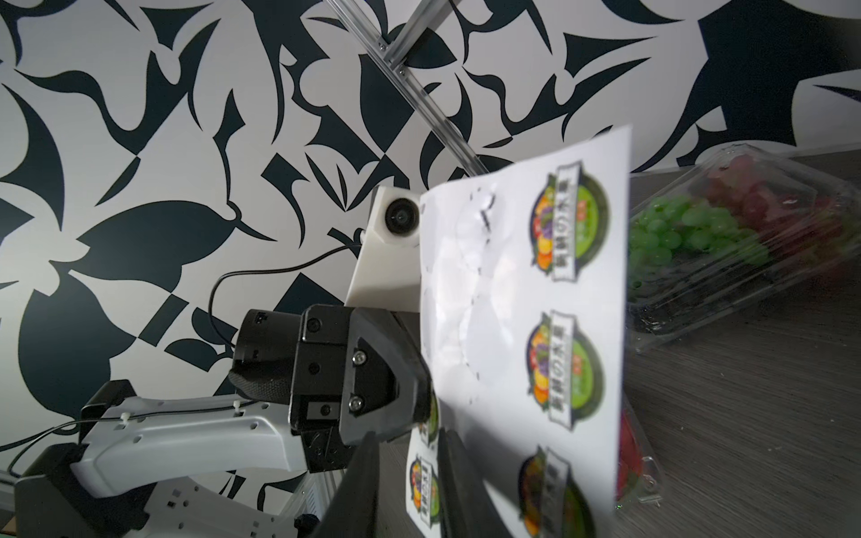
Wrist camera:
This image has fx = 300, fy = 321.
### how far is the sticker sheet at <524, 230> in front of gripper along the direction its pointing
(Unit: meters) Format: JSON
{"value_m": 0.006}

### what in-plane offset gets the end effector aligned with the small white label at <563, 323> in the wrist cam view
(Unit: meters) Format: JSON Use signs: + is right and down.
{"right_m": 0.030, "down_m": -0.051}

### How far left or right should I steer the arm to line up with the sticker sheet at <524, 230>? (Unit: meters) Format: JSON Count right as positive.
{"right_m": 0.025}

